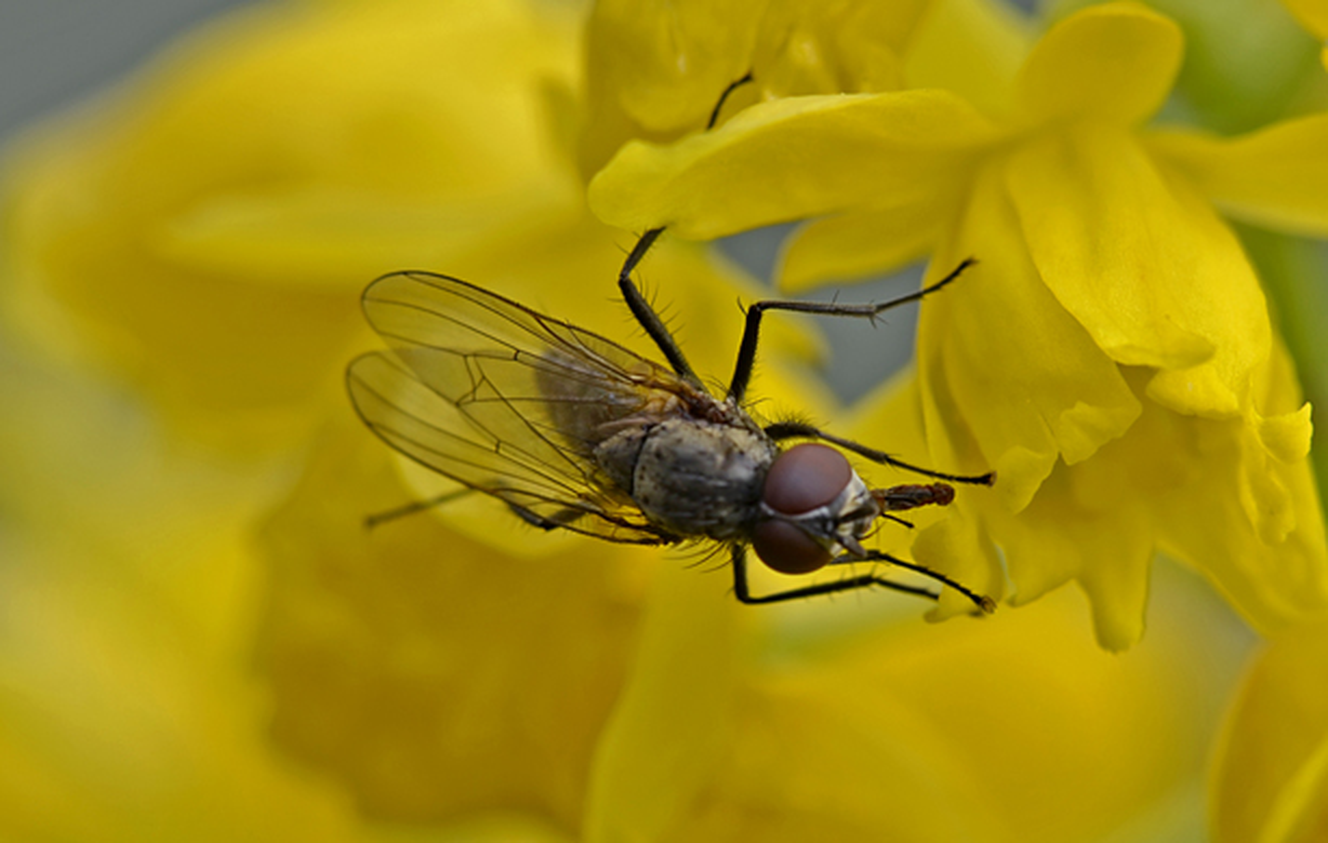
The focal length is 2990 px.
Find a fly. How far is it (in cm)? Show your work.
Position in the image: (626, 431)
Opposite edges: (360, 359), (989, 599)
Span in the image = √((989 - 360)² + (599 - 359)²) = 673 px
True span ≈ 1.0 cm
Distance from the camera = focal length × true span / span in the image = 2990 × 1.0 / 673 = 4.4 cm
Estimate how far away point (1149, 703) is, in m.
0.051
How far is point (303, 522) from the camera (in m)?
0.045
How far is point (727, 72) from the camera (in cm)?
3.9
